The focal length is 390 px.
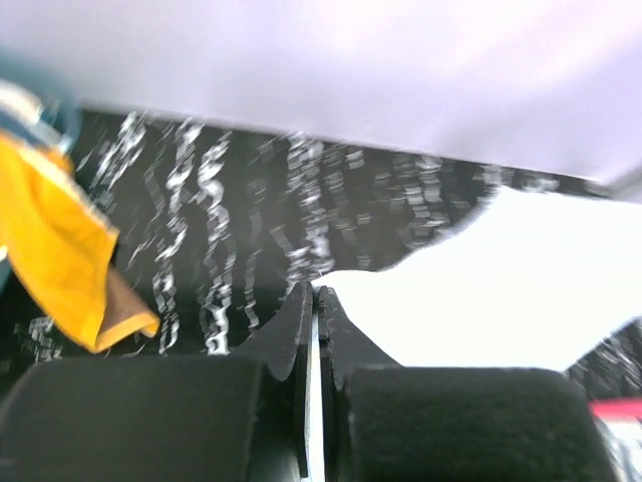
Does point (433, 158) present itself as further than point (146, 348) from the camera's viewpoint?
Yes

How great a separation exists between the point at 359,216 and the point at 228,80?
10.05 inches

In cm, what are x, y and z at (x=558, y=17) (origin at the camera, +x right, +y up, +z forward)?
(26.1, 25.1, 42.8)

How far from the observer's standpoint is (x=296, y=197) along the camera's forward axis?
22.01 inches

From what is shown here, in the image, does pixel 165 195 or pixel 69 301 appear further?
pixel 165 195

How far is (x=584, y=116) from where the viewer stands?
59.7 centimetres

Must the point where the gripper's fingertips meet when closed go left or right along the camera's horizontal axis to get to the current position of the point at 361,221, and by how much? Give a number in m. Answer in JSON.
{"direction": "right", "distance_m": 0.059}

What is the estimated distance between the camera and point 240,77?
1.595 ft

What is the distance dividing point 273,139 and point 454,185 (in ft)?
1.027

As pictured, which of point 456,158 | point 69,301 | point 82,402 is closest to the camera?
point 82,402

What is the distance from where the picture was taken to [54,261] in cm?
35.9

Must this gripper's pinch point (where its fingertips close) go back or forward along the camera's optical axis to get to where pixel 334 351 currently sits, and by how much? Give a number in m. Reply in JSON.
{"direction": "back", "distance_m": 0.068}

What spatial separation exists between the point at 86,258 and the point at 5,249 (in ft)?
0.224

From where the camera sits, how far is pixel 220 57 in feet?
1.491

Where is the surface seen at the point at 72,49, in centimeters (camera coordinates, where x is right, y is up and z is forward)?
(-27.9, 21.7, 43.1)

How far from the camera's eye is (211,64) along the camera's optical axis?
463 millimetres

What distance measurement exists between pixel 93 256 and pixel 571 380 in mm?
673

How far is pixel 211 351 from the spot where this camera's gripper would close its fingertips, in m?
0.342

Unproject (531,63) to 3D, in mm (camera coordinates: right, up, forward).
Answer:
(263, 228, 488)

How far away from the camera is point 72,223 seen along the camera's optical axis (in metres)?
0.386

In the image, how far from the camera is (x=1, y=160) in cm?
35.8

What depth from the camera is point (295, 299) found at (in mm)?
120

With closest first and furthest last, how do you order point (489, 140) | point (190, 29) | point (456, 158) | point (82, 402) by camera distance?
point (82, 402) < point (190, 29) < point (489, 140) < point (456, 158)

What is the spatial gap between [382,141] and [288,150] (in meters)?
0.156

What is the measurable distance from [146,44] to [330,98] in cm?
23.0

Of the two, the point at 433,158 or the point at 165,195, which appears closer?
the point at 165,195

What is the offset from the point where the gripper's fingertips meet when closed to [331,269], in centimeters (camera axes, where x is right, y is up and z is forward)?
(1.4, -1.5, 38.5)
